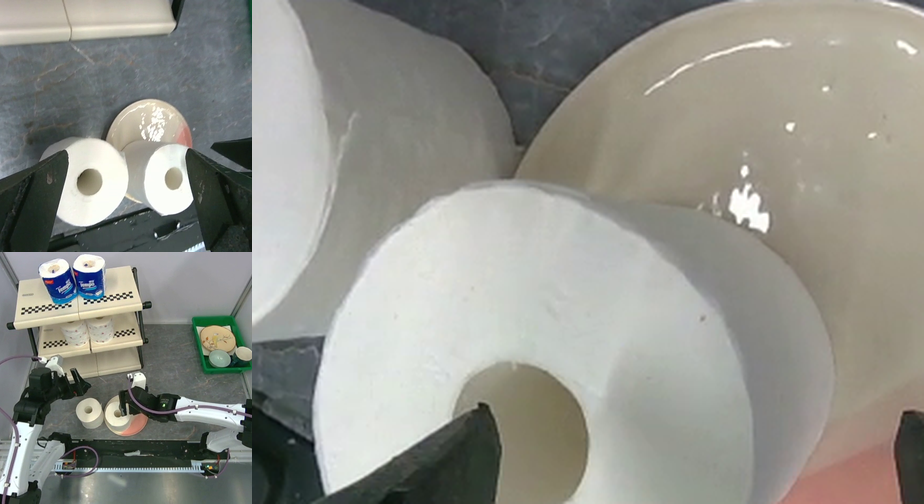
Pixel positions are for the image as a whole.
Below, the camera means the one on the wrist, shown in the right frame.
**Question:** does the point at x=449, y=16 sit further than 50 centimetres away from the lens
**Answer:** No.

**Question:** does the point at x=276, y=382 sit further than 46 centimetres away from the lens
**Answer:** No.

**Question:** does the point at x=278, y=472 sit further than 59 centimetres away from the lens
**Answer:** No.

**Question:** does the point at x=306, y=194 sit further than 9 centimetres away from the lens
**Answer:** Yes.

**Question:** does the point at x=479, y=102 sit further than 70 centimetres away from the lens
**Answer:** No.

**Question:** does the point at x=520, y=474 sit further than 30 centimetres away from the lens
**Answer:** No.

